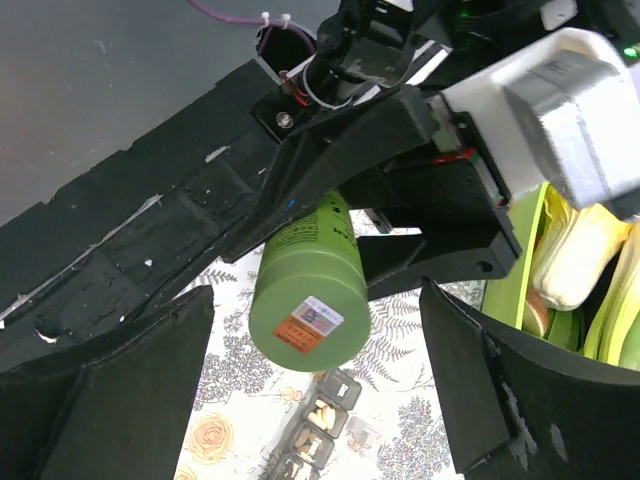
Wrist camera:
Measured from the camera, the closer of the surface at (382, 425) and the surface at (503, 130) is the surface at (503, 130).
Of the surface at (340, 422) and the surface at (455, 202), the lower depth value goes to the surface at (455, 202).
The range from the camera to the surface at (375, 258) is 21.9 cm.
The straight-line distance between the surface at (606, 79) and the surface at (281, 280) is 11.9 cm.
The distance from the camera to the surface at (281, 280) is 14.7 cm.
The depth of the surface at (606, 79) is 11.0 cm.
